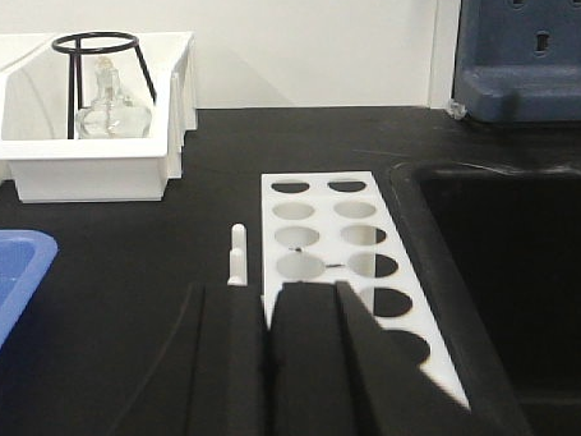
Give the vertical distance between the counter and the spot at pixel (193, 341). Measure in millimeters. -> 195 millimetres
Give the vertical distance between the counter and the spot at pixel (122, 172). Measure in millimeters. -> 32 millimetres
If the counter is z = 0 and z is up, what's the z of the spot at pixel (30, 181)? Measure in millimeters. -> 23 millimetres
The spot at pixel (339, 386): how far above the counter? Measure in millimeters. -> 194 millimetres
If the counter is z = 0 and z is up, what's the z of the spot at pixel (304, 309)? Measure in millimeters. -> 193 millimetres
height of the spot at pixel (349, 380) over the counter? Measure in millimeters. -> 194 millimetres
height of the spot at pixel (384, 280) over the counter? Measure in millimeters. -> 96 millimetres
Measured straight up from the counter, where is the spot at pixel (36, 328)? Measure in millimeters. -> 0 millimetres
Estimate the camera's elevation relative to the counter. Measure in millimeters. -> 257 millimetres
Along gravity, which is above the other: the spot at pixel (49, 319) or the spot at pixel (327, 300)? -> The spot at pixel (327, 300)
